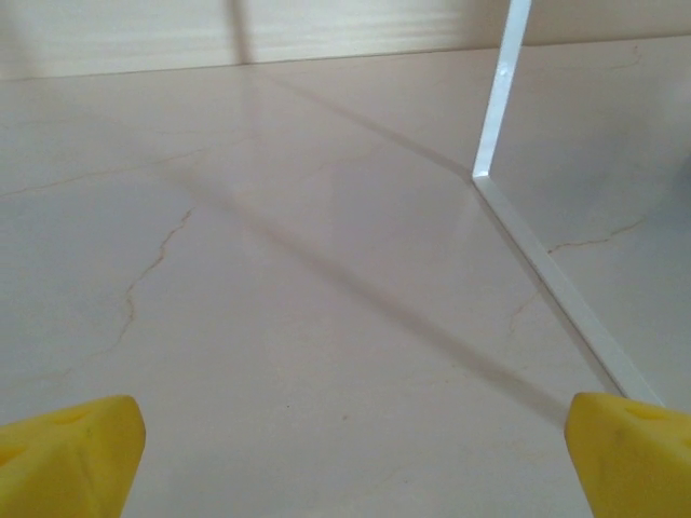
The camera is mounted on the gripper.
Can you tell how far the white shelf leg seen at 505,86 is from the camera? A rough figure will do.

about 9 in

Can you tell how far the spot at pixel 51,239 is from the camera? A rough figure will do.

about 9 in

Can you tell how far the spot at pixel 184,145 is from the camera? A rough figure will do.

about 12 in

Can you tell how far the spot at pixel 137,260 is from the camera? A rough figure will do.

about 9 in

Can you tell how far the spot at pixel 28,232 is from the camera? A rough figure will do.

about 10 in

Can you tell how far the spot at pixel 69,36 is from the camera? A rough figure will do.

about 15 in

